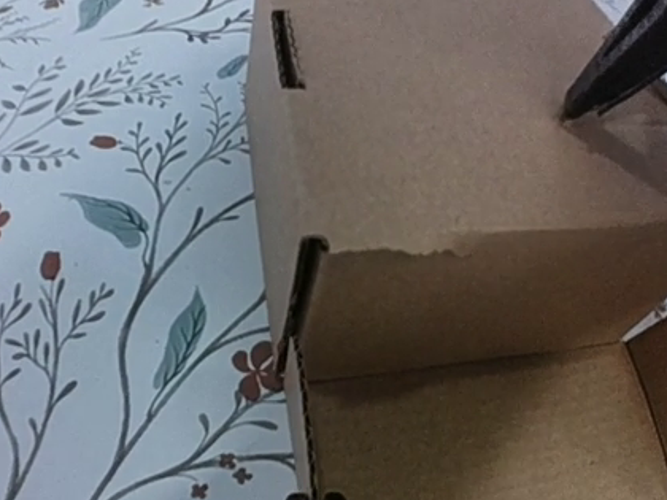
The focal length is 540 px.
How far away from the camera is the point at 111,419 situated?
11.8 cm

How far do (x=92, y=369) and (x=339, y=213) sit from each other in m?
0.08

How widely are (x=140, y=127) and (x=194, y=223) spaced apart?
0.05m

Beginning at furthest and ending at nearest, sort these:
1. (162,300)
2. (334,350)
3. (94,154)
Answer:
(94,154) > (162,300) > (334,350)

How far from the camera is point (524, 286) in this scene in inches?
4.23

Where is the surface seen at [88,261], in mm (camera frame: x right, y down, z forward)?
(-69, 3, 141)

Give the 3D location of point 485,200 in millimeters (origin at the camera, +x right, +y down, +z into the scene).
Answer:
(27, -9, 94)

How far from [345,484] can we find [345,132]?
0.256ft

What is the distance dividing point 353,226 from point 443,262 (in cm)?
1.8

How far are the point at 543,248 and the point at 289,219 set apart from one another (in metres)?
0.05

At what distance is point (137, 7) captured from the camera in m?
0.21

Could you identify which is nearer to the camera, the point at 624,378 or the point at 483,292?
the point at 483,292

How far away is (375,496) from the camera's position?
0.12m

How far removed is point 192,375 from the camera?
129 millimetres

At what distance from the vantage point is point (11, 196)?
149mm

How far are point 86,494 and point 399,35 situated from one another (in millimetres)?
129

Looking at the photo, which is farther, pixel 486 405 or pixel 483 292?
pixel 486 405

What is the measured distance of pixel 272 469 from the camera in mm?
119

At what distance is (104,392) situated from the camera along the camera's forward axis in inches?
4.79

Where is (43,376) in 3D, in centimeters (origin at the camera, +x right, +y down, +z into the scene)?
(-7.3, 3.2, 12.0)

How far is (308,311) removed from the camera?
0.10 meters

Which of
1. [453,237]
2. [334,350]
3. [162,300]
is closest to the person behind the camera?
[453,237]

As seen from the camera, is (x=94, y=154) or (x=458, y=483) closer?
(x=458, y=483)
